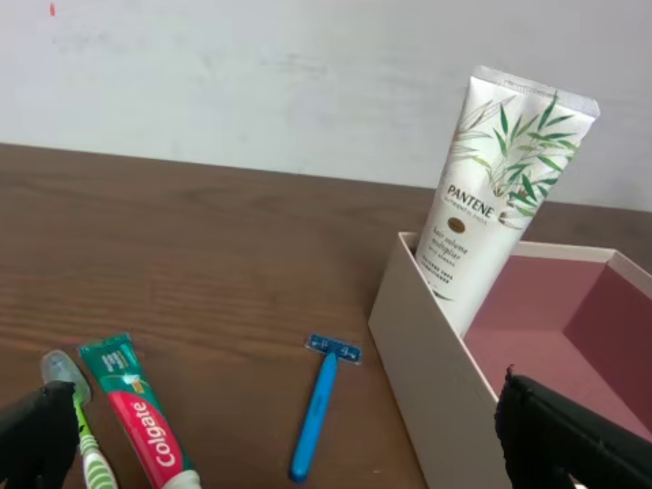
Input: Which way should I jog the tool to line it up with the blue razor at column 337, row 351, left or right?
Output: right
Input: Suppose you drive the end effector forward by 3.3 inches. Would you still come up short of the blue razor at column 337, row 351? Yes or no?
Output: Yes
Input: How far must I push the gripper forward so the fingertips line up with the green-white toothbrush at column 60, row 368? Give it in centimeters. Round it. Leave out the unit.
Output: 13
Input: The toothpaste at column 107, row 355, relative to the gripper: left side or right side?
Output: left
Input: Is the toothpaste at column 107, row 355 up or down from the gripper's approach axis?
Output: down
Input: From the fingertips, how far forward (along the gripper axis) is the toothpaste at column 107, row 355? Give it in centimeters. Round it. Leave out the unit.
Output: 16
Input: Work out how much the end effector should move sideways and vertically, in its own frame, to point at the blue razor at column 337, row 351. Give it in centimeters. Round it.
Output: 4 to the right, 15 down
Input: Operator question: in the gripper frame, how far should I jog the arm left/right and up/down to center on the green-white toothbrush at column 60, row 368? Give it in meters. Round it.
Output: 0.13 to the left, 0.11 down
